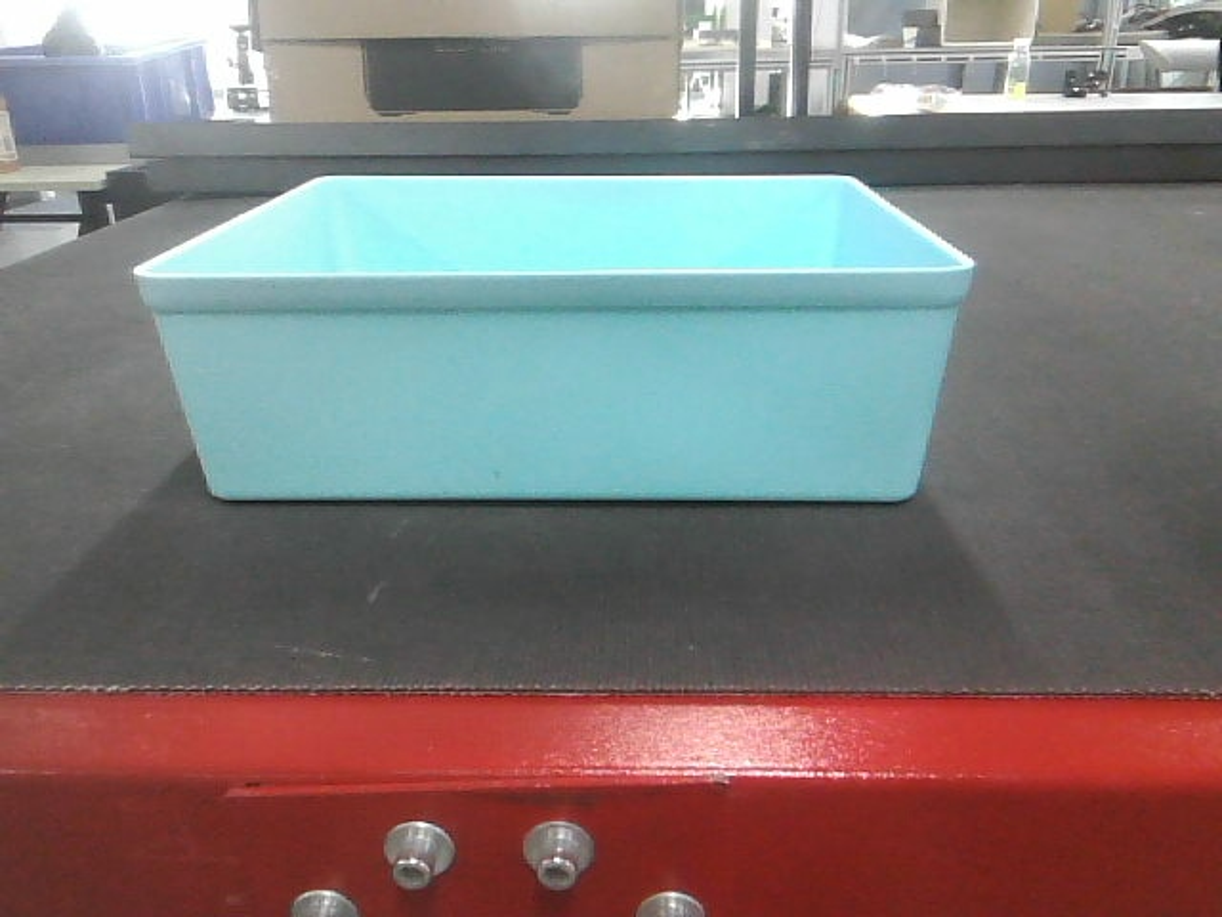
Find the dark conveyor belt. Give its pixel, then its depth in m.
(1062, 518), 0.382 m
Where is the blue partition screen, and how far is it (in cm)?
(48, 98), 182.9 cm
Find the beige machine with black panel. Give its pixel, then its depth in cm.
(323, 60), 109.5 cm
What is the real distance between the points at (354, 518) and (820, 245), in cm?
33.4
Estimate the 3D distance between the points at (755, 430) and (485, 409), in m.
0.11
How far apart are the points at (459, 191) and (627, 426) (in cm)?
26.0
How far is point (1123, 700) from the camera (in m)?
0.28
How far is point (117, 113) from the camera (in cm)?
178.3
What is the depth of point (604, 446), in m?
0.38
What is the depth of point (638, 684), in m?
0.29
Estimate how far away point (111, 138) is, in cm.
177.1
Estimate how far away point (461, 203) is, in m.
0.57
